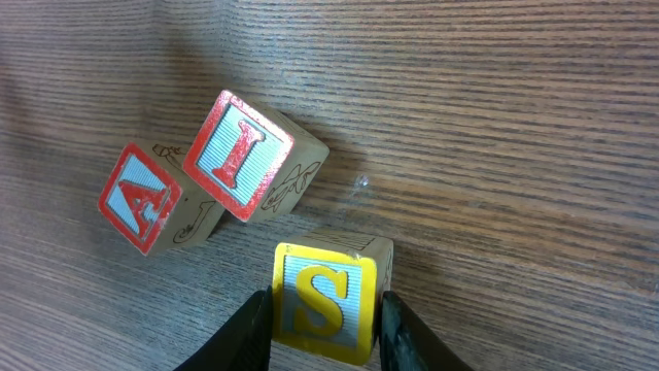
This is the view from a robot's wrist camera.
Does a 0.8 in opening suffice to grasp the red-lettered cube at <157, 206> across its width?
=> Nope.
